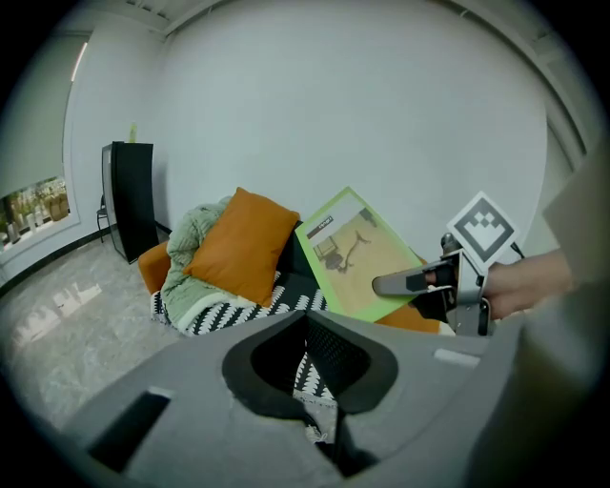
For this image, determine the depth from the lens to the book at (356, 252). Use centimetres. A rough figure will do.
23 centimetres.
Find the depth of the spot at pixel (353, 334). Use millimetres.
66 millimetres.
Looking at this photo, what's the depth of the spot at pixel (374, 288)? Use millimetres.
193 millimetres.
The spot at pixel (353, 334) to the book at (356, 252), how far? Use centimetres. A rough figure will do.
18 centimetres.
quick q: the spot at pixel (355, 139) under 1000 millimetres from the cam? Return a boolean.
True
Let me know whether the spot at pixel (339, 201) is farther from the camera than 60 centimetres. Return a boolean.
False
